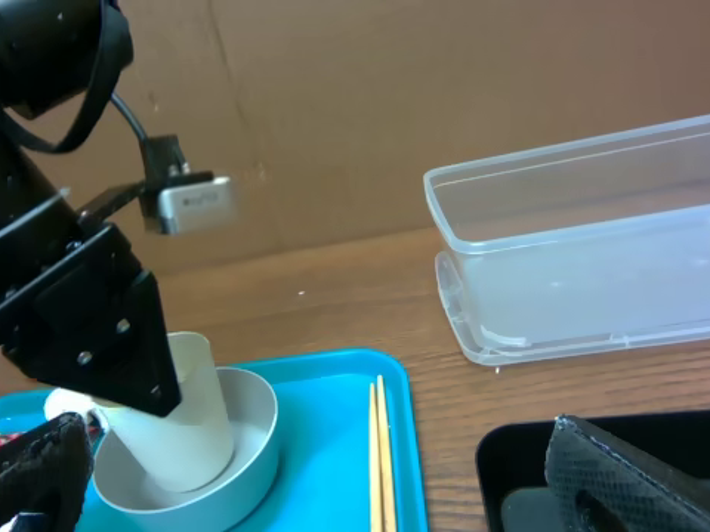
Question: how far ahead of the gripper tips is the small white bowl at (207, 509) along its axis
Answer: 0.115 metres

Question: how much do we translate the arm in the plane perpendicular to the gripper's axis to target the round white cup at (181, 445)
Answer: 0.084 metres left / 0.151 metres down

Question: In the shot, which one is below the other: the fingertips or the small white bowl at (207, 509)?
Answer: the small white bowl at (207, 509)

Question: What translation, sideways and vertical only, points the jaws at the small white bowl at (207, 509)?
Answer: 0.062 metres left / 0.166 metres down

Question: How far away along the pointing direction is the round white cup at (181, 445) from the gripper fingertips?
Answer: 0.147 metres

